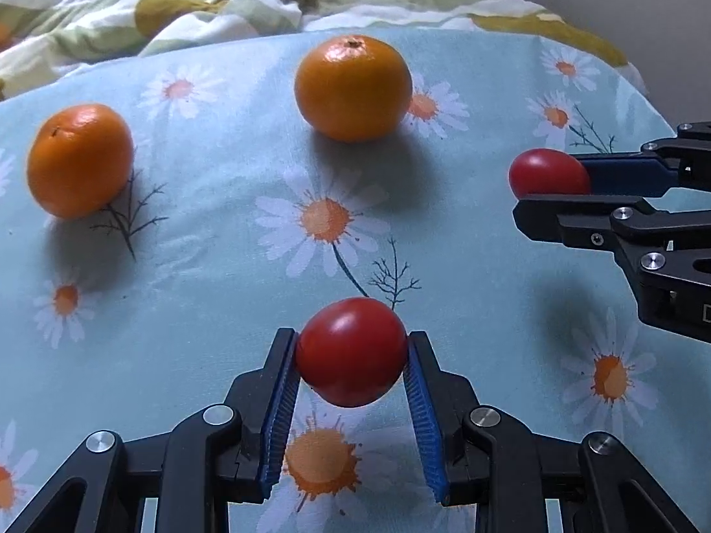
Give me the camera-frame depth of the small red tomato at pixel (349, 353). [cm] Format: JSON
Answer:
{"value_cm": 10.3}
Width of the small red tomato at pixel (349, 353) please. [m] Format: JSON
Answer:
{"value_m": 0.032}
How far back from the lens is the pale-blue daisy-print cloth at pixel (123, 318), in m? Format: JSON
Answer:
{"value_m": 0.148}
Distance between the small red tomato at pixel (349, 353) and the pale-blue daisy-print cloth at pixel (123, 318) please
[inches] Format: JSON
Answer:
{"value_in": 4.2}
